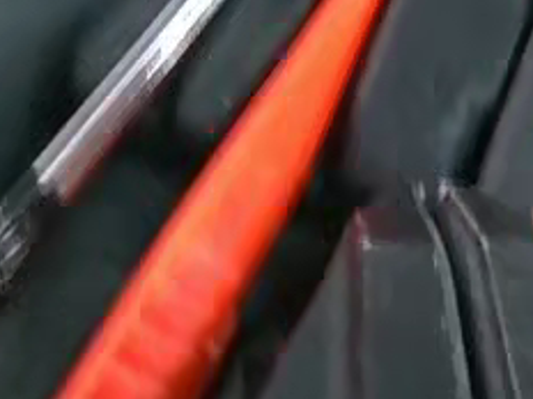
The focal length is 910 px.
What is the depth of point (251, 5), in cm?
12.8
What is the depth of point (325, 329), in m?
0.068
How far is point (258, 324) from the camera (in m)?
0.094
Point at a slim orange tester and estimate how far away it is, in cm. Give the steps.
Position in the image: (180, 379)
Edges: (132, 277), (227, 337)
Span in pixels = sqrt((227 - 132)^2 + (337 - 277)^2) = 112 px
Physical span: about 1.1 cm
Depth = focal length * physical span / span in pixels = 910 * 1.1 / 112 = 8.9 cm
